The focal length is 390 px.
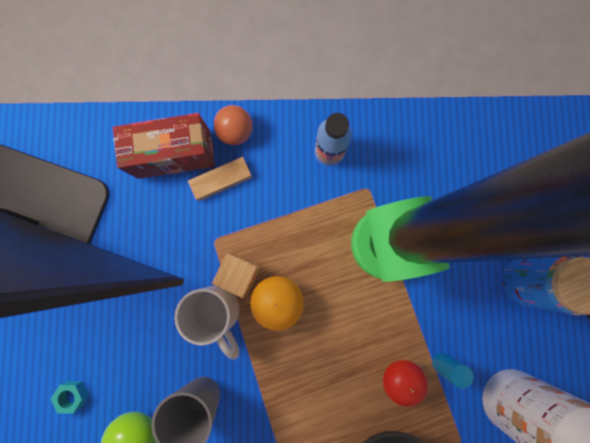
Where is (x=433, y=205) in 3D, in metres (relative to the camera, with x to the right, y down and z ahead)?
(0.123, -0.014, 0.344)

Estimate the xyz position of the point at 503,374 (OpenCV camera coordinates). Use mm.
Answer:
(301, 220, 561)

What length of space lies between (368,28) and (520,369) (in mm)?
1222

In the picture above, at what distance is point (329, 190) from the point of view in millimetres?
605

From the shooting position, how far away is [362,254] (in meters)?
0.56

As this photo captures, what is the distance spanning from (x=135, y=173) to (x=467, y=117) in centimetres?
52.0

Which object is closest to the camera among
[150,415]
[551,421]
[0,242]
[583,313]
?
[0,242]

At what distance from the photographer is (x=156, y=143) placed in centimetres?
54.1

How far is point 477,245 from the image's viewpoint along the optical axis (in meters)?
0.28

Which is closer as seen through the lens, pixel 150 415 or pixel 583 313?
pixel 583 313

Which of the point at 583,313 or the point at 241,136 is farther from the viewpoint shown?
the point at 241,136

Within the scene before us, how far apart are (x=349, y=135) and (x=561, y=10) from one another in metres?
1.39

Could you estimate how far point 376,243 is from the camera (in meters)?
0.47

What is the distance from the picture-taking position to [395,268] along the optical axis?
44.9 centimetres

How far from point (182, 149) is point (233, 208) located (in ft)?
0.39

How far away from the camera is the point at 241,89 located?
1.37 meters

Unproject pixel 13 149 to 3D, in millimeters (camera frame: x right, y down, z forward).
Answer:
(-439, -113, 607)

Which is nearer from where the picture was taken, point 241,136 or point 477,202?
point 477,202

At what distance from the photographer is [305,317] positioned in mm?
584

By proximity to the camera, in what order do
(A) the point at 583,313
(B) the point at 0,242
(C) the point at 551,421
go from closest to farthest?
(B) the point at 0,242 < (C) the point at 551,421 < (A) the point at 583,313

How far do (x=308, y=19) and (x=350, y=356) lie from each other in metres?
1.23

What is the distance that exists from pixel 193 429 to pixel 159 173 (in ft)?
1.20

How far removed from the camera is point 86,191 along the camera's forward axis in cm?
59.8
